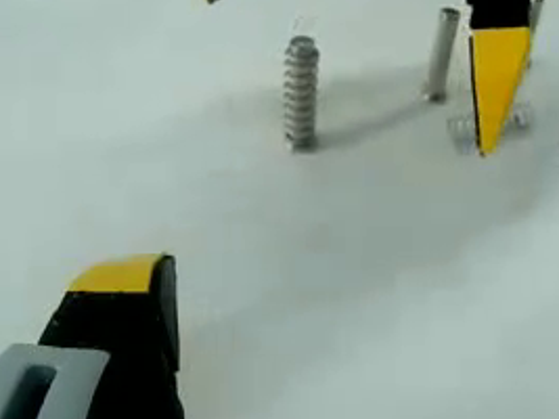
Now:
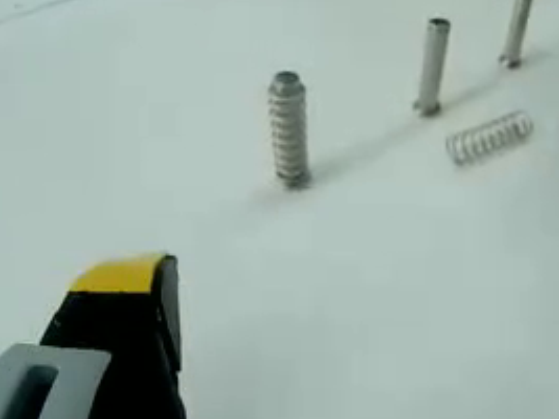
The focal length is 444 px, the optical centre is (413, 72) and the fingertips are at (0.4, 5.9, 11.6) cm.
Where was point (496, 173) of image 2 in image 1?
[498, 160]
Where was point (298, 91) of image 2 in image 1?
[312, 55]
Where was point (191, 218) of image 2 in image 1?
[197, 186]
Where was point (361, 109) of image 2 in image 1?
[370, 88]
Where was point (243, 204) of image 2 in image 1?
[250, 167]
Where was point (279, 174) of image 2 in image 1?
[287, 136]
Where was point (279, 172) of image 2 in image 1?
[288, 134]
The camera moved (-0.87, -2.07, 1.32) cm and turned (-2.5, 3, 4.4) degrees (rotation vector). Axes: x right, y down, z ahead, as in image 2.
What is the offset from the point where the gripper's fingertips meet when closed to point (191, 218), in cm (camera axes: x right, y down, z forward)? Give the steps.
In image 1: (197, 186)
Lens distortion: too large to triangulate
Estimated depth ≈ 17.6 cm
Right of the camera ≈ -10.1 cm
Down from the camera ≈ 6.7 cm
Offset = (right, down, depth) − fingertips = (-10.1, 6.7, 17.6) − (0.4, 5.9, 11.6) = (-10.5, 0.8, 6.0) cm
Between the fingers? no
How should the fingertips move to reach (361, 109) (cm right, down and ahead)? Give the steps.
In image 1: (370, 88)
Lens distortion: small
With the camera's turn undone = (370, 88) rotated by (2.5, -3, -4.4) degrees = (347, 73)
Shift in y = 73 − 109 = -36 px
Pixels from centre = 73 − 72 = 1 px
Depth = (focal length × move down − pixels from centre × move ahead) / shift = (444 × (-2.07) − 1 × 1.32) / (-36) = (-919.08 − 1.32) / (-36) = -920.4 / (-36) = 25.6 cm
Right of the camera = (x − centre x) × depth / focal length = (361 − 413) × 25.6 / 444 = -3.0 cm
Down from the camera = (y − centre y) × depth / focal length = (109 − 72) × 25.6 / 444 = 2.1 cm
Offset = (right, down, depth) − fingertips = (-3.0, 2.1, 25.6) − (0.4, 5.9, 11.6) = (-3.4, -3.8, 14.0) cm
Between the fingers? no
